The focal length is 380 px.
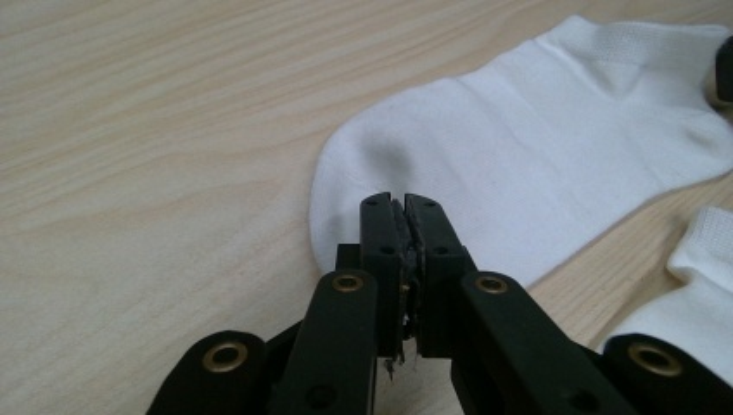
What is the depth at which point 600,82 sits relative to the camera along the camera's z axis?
0.17 meters

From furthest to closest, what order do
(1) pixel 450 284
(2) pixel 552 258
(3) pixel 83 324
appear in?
(2) pixel 552 258, (3) pixel 83 324, (1) pixel 450 284

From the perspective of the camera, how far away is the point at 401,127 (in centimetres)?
12.7

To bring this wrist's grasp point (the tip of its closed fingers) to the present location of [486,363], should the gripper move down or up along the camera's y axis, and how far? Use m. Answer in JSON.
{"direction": "down", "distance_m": 0.018}

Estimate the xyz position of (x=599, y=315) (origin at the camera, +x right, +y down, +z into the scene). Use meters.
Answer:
(0.073, 0.034, 0.116)

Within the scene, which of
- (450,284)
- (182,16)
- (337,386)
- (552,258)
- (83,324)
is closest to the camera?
(337,386)

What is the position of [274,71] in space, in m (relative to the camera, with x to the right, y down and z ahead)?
(-0.036, -0.053, 0.146)

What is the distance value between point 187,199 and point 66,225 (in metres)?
0.03

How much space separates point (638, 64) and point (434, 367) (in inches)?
6.42

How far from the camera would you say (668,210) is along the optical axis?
0.14 metres

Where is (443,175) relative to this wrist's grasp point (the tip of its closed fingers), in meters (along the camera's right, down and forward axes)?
(0.015, -0.018, 0.007)

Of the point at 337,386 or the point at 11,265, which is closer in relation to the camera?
the point at 337,386

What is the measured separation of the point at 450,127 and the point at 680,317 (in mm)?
93

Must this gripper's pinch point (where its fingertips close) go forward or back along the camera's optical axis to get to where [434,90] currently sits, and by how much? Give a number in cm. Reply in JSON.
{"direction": "forward", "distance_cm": 3.5}

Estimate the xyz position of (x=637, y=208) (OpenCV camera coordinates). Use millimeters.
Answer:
(100, 0, 138)

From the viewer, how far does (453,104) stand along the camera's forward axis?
145 mm

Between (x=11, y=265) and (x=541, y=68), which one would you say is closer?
(x=11, y=265)

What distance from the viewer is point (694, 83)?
0.17 m

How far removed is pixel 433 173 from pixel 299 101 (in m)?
0.06

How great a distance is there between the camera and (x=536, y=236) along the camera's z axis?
0.13m

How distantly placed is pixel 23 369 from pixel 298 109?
0.351 feet

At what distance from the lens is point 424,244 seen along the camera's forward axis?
0.08 m

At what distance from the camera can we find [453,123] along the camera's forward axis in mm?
141

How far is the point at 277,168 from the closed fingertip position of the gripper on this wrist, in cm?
4.6

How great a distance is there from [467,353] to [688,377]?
3.2 centimetres

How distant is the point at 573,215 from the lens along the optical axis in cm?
13.3

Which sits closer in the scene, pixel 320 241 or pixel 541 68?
pixel 320 241
